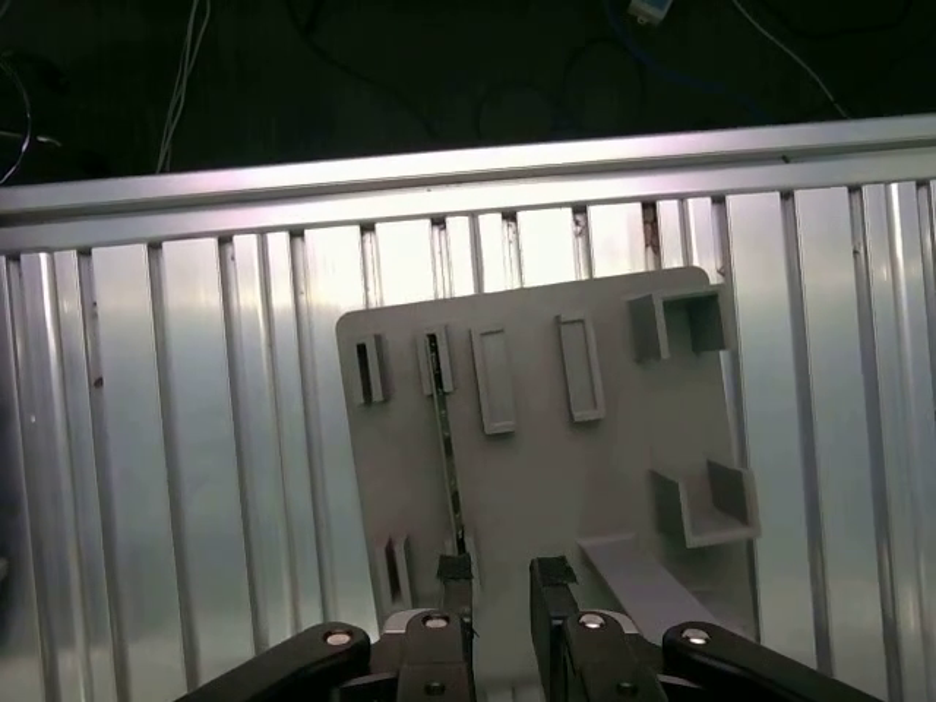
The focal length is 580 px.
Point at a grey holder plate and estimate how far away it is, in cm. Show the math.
Location: (587, 394)
Edge pixels: (363, 507), (730, 457)
Size in the image = sqrt((730 - 363)**2 + (507 - 457)**2) = 370 px
Real size ~ 20.4 cm
Distance = focal length * real size / size in the image = 580 * 20.4 / 370 = 32.0 cm
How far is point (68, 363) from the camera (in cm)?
32.2
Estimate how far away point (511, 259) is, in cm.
32.8
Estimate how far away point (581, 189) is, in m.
0.327
